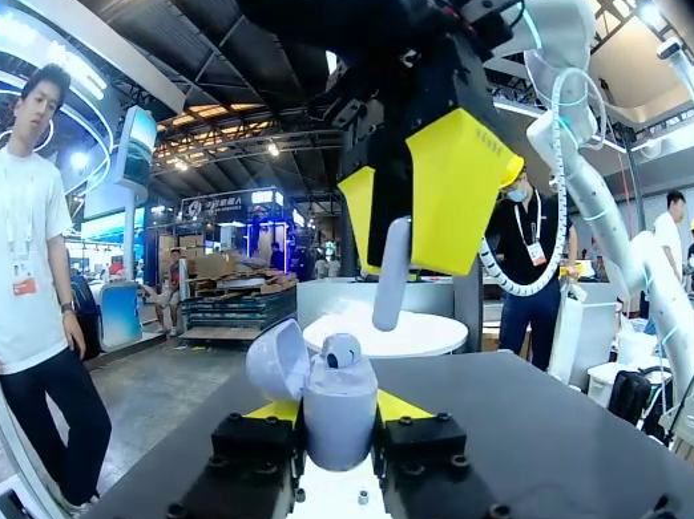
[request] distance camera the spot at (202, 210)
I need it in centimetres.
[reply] Approximately 514.7 centimetres.
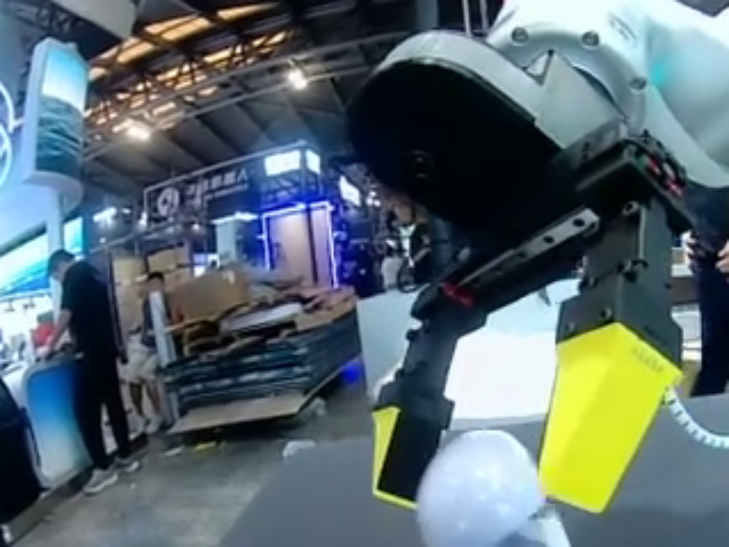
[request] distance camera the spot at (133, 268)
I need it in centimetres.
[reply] Approximately 522.1 centimetres.
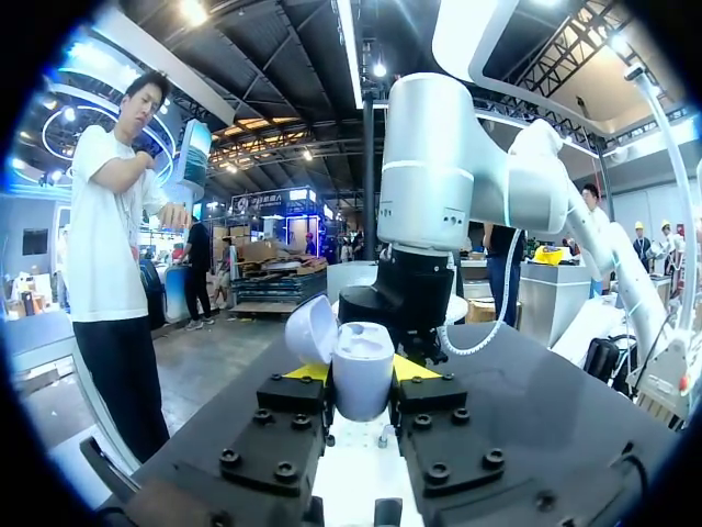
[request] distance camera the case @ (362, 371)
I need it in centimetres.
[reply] Approximately 8.4 centimetres.
